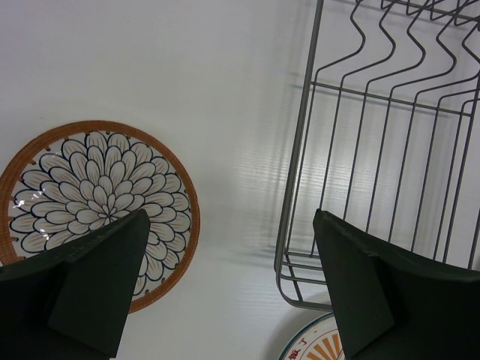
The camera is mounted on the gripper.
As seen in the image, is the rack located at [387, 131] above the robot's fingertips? Yes.
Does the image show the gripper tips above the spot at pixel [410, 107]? No.
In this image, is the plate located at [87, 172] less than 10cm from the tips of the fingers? no
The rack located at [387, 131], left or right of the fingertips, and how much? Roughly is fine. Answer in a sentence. The lateral shift required before the jaws line up with the rack located at [387, 131] is 7in right.
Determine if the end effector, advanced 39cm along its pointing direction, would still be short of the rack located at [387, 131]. no
